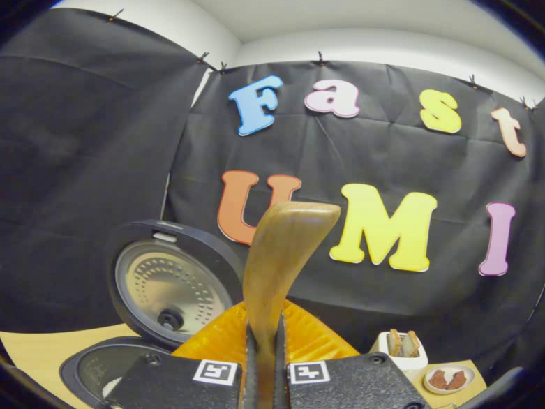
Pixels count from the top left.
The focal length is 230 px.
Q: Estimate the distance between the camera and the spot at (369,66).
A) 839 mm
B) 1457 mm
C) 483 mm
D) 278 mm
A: A) 839 mm
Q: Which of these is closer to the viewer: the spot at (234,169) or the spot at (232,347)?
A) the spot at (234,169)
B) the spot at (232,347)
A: B) the spot at (232,347)
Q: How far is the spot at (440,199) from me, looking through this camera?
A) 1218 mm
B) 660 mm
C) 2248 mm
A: B) 660 mm
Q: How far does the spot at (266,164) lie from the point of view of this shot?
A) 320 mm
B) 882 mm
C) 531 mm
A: B) 882 mm
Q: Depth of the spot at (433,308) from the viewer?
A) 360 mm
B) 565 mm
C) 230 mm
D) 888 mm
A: B) 565 mm
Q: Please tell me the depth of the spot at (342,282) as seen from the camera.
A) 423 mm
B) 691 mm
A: B) 691 mm
